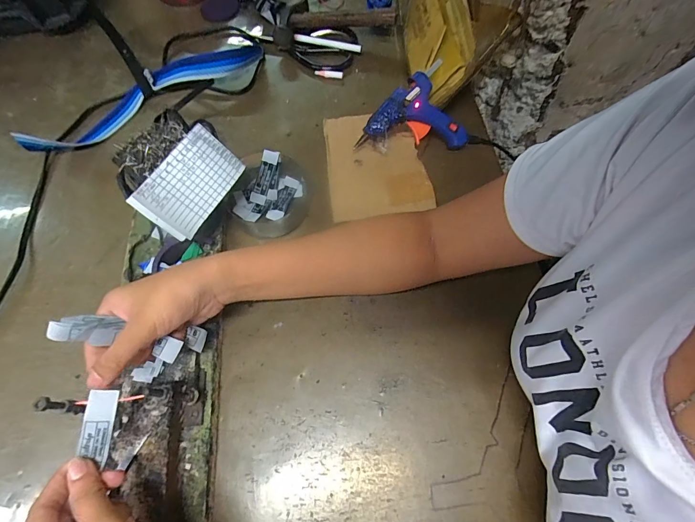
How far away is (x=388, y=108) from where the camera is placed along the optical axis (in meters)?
0.431

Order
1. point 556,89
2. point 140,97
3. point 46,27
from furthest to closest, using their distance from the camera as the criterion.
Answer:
point 46,27
point 140,97
point 556,89

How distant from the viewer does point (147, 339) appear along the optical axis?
0.848 feet

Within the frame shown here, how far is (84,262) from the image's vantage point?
41.6 centimetres

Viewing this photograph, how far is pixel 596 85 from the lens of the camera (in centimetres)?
43.5

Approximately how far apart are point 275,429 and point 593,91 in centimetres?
54.9

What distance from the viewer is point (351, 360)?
0.362 metres

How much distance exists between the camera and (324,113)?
49.6 centimetres

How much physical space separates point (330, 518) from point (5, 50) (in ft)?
2.769

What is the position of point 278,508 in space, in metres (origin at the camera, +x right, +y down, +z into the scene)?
(-0.061, 0.219, 0.308)

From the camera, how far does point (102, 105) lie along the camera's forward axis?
1.736 ft

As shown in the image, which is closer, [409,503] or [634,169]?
[634,169]

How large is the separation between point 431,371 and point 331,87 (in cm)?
42.1

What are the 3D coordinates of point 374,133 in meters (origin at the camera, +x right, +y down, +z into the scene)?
(0.035, -0.162, 0.444)

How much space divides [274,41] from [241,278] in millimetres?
447

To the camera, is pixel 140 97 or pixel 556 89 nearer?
pixel 556 89

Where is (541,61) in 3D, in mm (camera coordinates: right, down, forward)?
(231, -237, 415)

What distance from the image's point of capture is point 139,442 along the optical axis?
0.294m

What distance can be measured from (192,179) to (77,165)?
0.854ft

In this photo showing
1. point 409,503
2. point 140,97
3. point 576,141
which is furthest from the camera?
point 140,97

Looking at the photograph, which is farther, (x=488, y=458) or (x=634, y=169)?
(x=488, y=458)

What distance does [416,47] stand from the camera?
19.75 inches

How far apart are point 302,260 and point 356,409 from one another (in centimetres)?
15.8
